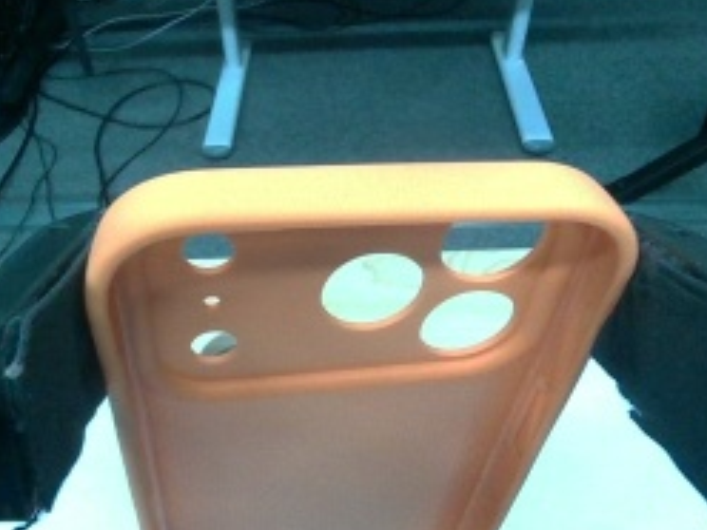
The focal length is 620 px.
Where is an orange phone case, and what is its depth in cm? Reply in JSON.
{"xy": [326, 434], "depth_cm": 9.9}
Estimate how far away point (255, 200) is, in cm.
7.2
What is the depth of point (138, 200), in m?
0.073
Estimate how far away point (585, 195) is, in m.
0.076
